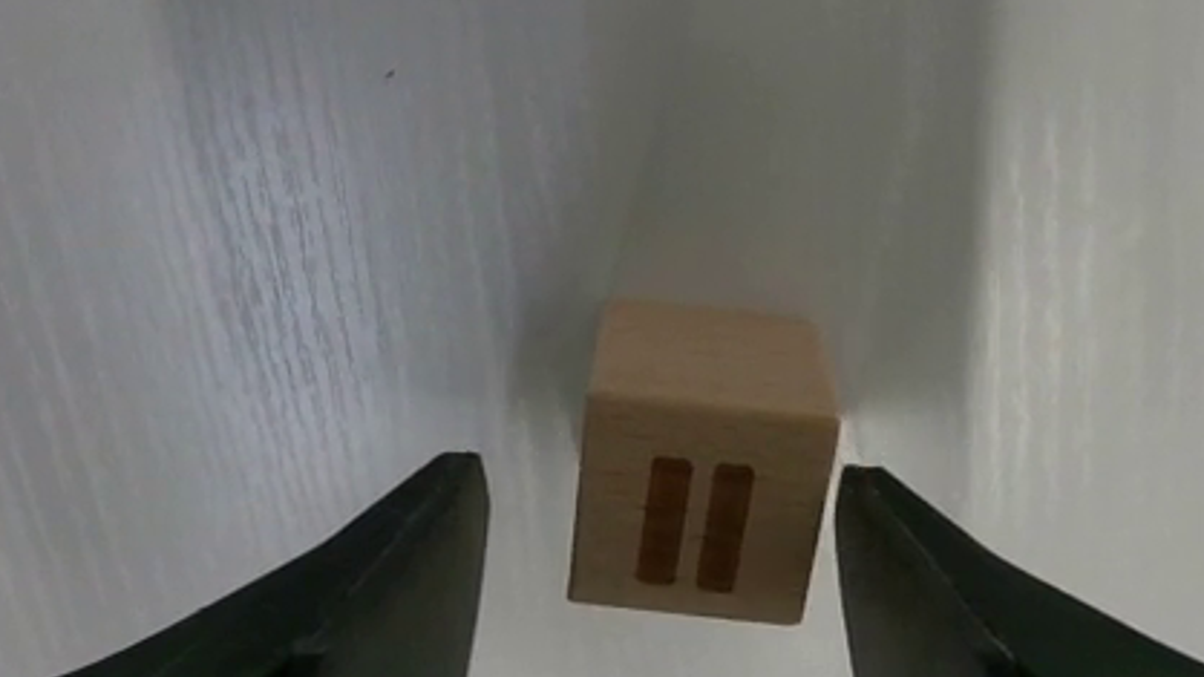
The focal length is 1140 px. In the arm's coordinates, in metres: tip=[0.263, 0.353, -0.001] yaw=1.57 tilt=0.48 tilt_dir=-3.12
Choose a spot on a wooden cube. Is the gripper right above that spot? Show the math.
Wooden cube: at (712, 404)
Going straight down, the gripper lands at: (650, 495)
Offset right in the picture ≈ 0.007 m
Offset up in the picture ≈ 0.019 m
Picture right, in the arm's axes = (cos(yaw), sin(yaw)) = (cos(1.57), sin(1.57)) = (0.001, 1.000)
Picture up, in the arm's axes = (-sin(yaw), cos(yaw)) = (-1.000, 0.001)
Move = offset right * picture right + offset up * picture up = 0.007 * (0.001, 1.000) + 0.019 * (-1.000, 0.001) = (-0.019, 0.007) m
Target = tip + move = (0.263, 0.353) + (-0.019, 0.007) = (0.244, 0.360) m
Length of the move = sqrt((-0.019)^2 + 0.007^2) = 0.02025 m
Lined up (within 0.02 m)? 0.02025 >= 0.02, so no
